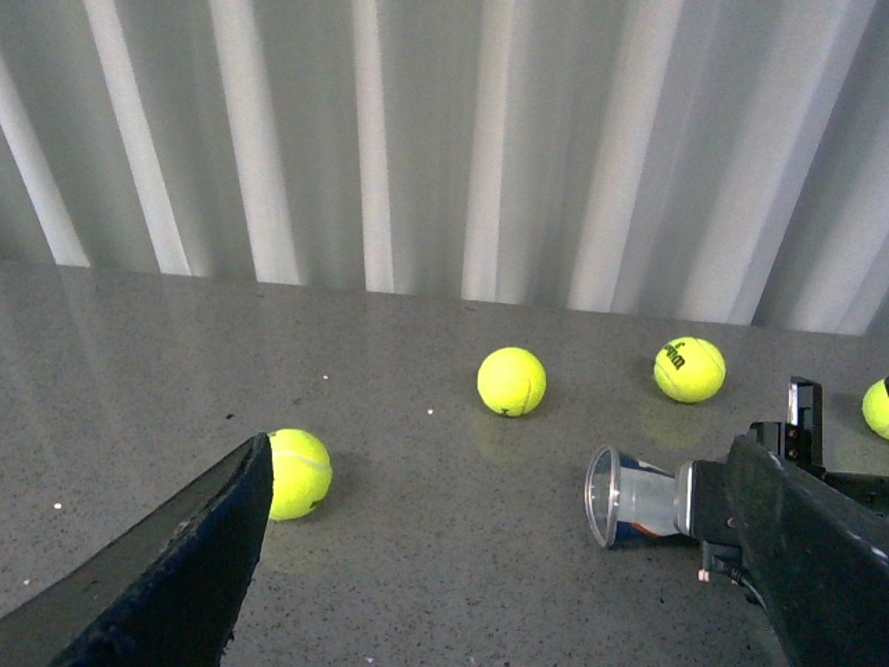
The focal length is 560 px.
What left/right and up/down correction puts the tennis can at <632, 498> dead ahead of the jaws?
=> right 12.3 centimeters and down 21.8 centimeters
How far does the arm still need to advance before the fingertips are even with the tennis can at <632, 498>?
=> 20.2 centimeters
